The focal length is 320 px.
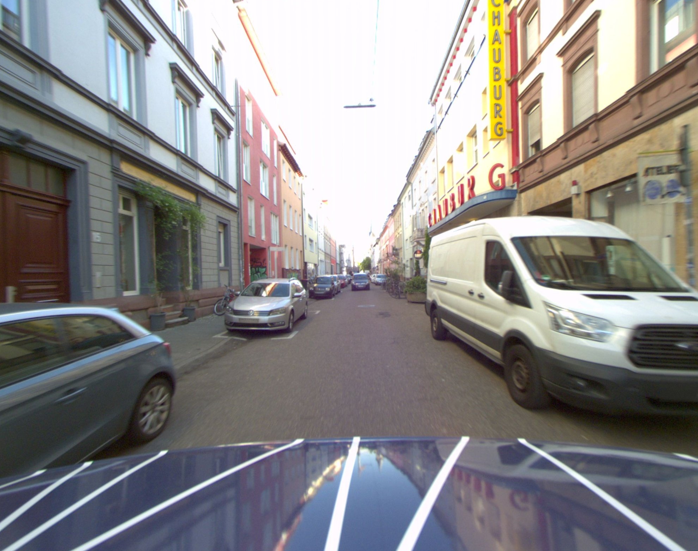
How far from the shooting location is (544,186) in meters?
10.3

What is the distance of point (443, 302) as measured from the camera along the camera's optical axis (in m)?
6.46

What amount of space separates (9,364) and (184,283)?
28.5ft

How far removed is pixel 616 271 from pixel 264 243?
681 inches

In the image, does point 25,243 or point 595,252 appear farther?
point 25,243

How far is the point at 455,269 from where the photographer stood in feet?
19.2

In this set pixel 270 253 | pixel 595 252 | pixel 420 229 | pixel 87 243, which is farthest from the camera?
pixel 420 229

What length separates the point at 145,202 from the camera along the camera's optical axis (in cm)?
861

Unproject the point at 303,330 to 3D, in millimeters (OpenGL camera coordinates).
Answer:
(-1367, -1686, -9895)

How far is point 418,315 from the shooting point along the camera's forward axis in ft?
40.5

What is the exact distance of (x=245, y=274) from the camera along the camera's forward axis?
16.7 meters

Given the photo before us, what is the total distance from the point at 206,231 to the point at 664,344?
12.5m

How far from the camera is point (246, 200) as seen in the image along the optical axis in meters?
16.5

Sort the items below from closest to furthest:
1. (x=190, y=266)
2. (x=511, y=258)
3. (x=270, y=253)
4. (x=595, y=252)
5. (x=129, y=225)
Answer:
(x=595, y=252) < (x=511, y=258) < (x=129, y=225) < (x=190, y=266) < (x=270, y=253)

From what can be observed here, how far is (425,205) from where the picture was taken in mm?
29410

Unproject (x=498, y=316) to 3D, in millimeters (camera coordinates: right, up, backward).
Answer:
(1926, -529, -4044)

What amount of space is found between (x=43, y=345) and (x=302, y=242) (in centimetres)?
2885

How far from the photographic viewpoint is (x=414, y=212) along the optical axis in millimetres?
36224

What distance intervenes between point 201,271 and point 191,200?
2.51 meters

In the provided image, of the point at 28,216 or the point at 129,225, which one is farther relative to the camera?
the point at 129,225

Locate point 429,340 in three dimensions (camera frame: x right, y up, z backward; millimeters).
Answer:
(1998, -1596, -7794)

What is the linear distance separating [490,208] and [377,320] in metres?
6.75

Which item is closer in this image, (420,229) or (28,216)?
(28,216)
